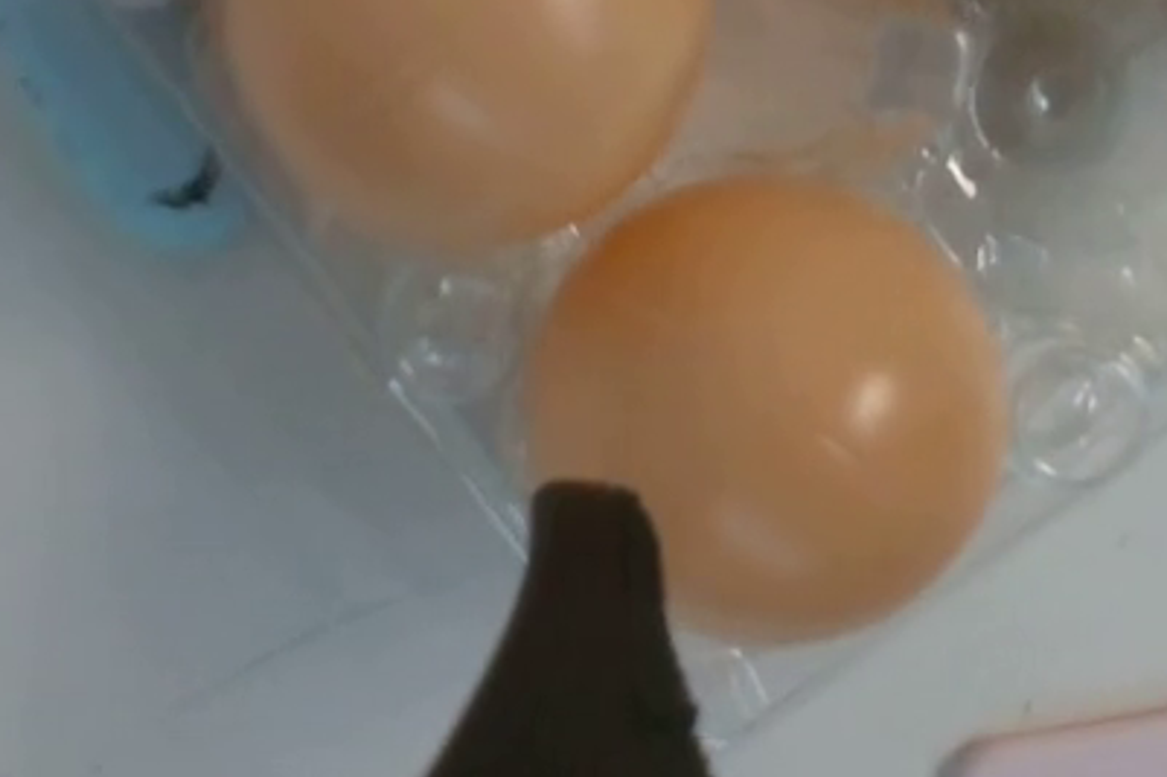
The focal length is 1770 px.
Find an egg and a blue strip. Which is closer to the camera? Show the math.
Egg: at (766, 405), depth ≈ 14.8 cm
Blue strip: at (45, 68), depth ≈ 20.0 cm
Compare the depths: 14.8 < 20.0
Closer to the camera: egg
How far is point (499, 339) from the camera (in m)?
0.214
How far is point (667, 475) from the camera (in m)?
0.151
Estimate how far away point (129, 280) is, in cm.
21.4
